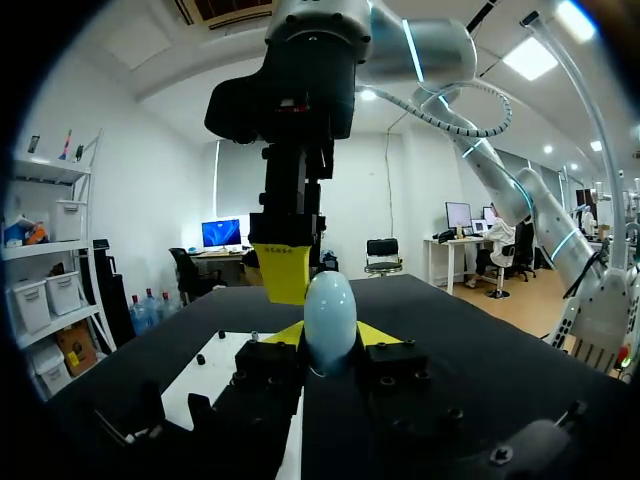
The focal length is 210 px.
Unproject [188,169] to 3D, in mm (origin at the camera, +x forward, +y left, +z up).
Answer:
(2436, 2071, 1090)

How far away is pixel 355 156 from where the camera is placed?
2.83m

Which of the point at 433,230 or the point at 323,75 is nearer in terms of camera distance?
the point at 323,75

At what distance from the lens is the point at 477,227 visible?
2392 millimetres

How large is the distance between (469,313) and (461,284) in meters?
2.87

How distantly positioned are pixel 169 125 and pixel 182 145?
41.1 cm

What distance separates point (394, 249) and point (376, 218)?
946 mm

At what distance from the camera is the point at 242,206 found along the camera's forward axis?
9.322 ft

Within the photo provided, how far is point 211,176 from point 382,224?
2700 millimetres

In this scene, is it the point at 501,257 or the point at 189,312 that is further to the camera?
the point at 501,257

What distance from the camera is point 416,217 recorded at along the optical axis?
2710 mm

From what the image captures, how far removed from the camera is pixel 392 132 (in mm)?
2860

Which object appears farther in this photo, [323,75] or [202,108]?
[202,108]

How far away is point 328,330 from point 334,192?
9.350 feet

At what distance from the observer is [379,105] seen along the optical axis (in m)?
2.18

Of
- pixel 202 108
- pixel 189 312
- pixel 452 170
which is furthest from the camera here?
pixel 452 170

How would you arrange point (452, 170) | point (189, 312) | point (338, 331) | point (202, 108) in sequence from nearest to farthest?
1. point (338, 331)
2. point (189, 312)
3. point (202, 108)
4. point (452, 170)

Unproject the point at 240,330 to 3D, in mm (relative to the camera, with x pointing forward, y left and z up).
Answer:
(332, 161, -156)

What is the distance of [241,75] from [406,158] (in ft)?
8.01

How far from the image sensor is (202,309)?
431mm

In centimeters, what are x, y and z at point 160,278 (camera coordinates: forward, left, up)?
(185.1, 198.2, -40.4)

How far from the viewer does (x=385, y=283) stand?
614 millimetres

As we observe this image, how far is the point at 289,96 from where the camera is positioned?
102mm
